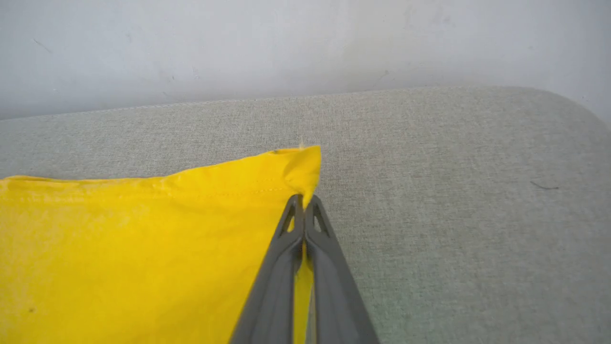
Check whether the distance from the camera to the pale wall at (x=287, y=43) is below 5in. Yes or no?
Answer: no
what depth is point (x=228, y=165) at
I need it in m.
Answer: 0.17m
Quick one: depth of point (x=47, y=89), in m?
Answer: 0.31m
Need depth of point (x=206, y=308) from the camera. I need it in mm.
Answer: 133mm
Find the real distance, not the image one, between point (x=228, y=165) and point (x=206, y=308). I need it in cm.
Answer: 9cm
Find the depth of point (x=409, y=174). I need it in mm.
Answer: 170mm
